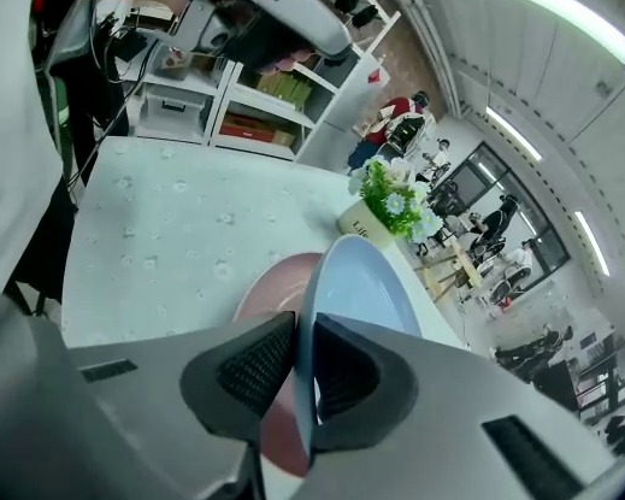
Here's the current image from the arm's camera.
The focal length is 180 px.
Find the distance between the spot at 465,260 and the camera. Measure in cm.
That's 152.3 centimetres.
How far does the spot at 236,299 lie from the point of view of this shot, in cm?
Maybe 19.8 centimetres.
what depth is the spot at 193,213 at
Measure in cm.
The spot at 193,213 sits about 21.2 centimetres away.
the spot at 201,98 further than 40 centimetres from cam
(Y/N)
Y
